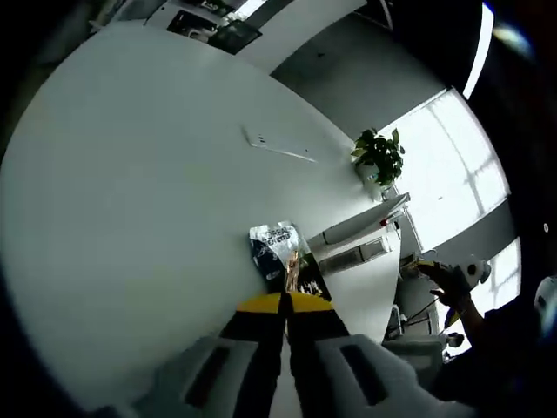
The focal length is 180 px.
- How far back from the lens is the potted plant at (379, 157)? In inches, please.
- 35.3in
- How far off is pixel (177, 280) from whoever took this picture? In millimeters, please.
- 141mm
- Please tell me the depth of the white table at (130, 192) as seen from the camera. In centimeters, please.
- 14.0cm
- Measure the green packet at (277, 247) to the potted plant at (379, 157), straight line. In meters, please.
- 0.919m
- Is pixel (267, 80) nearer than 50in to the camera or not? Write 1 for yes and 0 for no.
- 1
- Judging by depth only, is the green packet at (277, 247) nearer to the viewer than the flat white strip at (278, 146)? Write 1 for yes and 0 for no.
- 1
